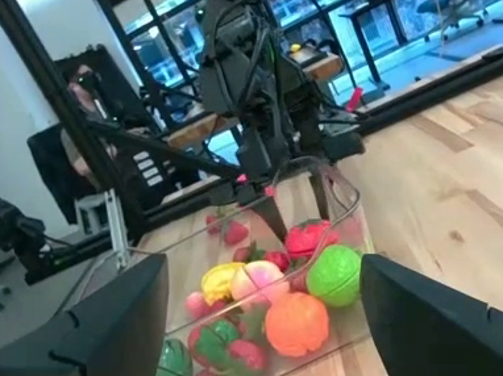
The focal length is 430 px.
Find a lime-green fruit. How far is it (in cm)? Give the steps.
Location: (335, 271)
Endpoints: (332, 306), (335, 245)
Size in pixels = √((335 - 332)² + (306 - 245)²) = 61 px
Physical size ≈ 4.5 cm
Depth = focal length × physical size / size in pixels = 430 × 4.5 / 61 = 31.7 cm
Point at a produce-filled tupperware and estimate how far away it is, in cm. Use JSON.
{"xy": [265, 310], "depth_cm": 30.5}
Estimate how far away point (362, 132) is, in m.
0.737
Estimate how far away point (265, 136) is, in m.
0.440
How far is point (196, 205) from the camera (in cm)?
81.0
